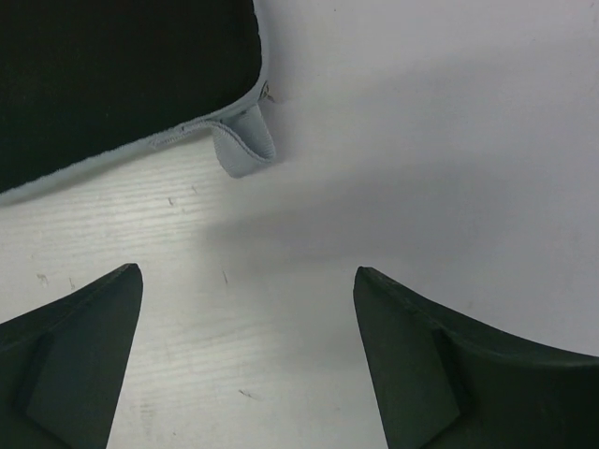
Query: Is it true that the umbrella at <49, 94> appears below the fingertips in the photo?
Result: No.
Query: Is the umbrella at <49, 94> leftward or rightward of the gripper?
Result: Left, no doubt.
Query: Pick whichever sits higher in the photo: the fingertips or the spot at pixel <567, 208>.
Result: In the photo, the spot at pixel <567, 208> appears higher than the fingertips.
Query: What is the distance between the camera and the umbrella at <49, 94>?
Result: It's 14.8 centimeters away.
